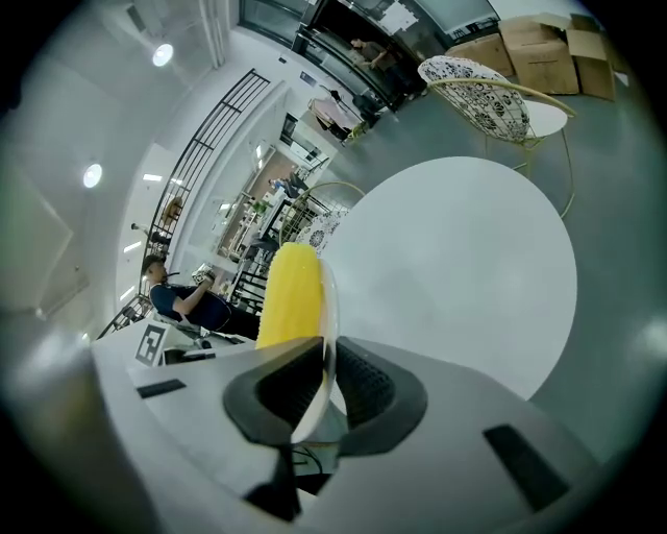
Question: Give the depth of pixel 360,384 relative to the camera. I need it in cm. A rough figure will do.
Answer: 8

Question: what depth is pixel 257,205 at
I need it in cm. A rough figure will do.
Answer: 229

Question: Estimate how far from the lens pixel 349,377 is. I need it in cm. A rough figure will do.
Answer: 9

Question: What's the distance from my viewpoint to pixel 370,321 in cm? A rough figure will do.
Answer: 24

Question: Pixel 349,377 to pixel 459,323, how far in cm? A rough figure will do.
Answer: 14

Question: What's the distance from my viewpoint to pixel 315,158 in cm? A rough figure will do.
Answer: 503

Question: How far into the scene is pixel 455,333, counting from the camera in cm? A rough figure will do.
Answer: 14

